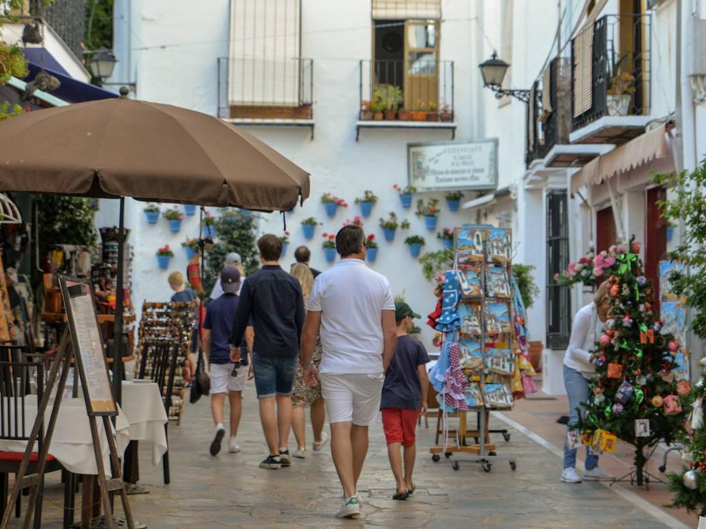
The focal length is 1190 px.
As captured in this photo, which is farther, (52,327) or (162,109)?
(52,327)

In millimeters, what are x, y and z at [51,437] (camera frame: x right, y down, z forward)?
(-1649, 947, 6536)

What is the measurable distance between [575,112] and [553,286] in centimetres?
375

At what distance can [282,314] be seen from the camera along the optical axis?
1010cm

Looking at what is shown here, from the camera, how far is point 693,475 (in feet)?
20.9

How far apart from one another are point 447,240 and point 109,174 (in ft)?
60.5

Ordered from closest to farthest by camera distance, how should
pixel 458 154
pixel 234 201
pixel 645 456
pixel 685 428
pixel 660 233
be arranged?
pixel 234 201 → pixel 685 428 → pixel 645 456 → pixel 660 233 → pixel 458 154

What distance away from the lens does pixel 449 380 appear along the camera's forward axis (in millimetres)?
10542

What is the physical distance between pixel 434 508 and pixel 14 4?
6501 millimetres

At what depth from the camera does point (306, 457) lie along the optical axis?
10.9 metres

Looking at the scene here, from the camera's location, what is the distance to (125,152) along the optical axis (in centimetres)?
663

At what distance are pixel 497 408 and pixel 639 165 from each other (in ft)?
15.9

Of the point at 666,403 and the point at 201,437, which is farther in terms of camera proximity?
the point at 201,437

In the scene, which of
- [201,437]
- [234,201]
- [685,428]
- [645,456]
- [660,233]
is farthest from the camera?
[660,233]

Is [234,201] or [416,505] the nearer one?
[234,201]

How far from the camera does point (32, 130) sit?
22.5 ft

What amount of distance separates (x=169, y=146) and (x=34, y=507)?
2.45 metres

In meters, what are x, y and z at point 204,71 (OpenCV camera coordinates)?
(-3.03, -3.93, 24.27)

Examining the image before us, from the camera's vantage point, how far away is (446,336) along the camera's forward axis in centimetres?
1078

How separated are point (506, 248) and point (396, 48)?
14.7m

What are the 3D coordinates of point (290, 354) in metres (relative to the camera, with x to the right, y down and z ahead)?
(-0.53, 0.77, 10.16)

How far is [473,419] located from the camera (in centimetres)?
1427

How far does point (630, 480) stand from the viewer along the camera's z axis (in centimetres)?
964
